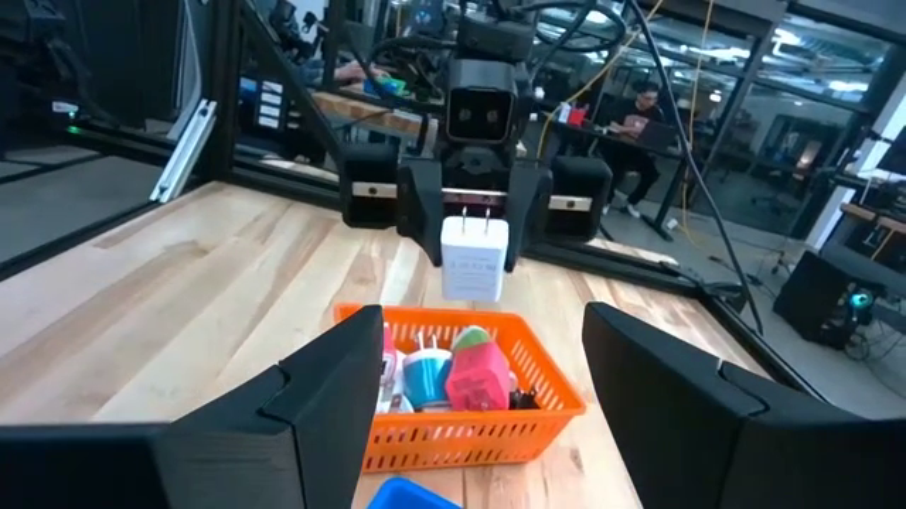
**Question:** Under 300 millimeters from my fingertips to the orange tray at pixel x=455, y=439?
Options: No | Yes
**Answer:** Yes

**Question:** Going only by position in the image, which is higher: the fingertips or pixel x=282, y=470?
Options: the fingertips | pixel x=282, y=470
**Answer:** the fingertips

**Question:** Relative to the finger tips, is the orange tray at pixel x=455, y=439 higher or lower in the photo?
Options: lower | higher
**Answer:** lower

